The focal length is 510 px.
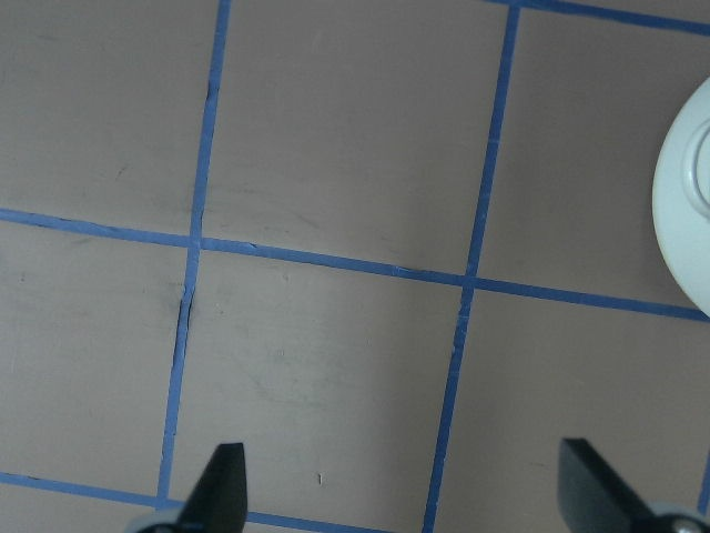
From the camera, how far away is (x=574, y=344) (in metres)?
0.447

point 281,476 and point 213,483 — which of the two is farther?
point 281,476

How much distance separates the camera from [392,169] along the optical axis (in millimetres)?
438

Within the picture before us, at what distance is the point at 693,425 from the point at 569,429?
0.360ft

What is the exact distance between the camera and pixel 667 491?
45.6 cm

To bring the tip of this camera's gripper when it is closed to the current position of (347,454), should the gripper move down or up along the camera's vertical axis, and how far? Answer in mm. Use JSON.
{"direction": "down", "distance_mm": 110}

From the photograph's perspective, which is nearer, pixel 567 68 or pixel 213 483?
pixel 213 483

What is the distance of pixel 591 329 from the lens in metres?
0.446

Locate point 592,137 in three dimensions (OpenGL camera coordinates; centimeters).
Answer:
(19.7, 10.9, -43.4)

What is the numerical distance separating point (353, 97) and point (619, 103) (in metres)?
0.225

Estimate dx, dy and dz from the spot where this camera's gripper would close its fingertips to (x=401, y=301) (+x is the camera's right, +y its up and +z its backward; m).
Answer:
(0.024, 0.027, -0.286)

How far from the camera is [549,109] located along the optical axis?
0.433 m

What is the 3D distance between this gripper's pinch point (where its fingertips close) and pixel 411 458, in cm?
31.9

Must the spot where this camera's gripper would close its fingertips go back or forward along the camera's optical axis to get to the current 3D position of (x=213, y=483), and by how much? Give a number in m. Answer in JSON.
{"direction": "back", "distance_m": 0.039}

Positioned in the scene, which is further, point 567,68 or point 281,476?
point 281,476

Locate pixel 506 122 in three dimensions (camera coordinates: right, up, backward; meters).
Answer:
(0.124, 0.121, -0.434)

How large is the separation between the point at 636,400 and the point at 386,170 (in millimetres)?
297

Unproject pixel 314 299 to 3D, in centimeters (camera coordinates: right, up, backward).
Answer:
(-4.0, -2.9, -44.8)

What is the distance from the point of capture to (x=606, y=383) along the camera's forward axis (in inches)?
17.69

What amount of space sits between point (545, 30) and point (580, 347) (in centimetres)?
27.1

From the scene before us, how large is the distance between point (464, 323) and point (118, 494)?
34.8 centimetres

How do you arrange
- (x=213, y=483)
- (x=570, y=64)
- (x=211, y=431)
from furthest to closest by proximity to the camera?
(x=211, y=431)
(x=570, y=64)
(x=213, y=483)

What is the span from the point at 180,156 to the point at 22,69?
153mm

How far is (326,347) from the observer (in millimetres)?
451

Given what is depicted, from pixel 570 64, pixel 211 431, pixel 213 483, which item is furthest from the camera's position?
pixel 211 431

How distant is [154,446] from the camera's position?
0.460 m

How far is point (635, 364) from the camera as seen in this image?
0.448 m
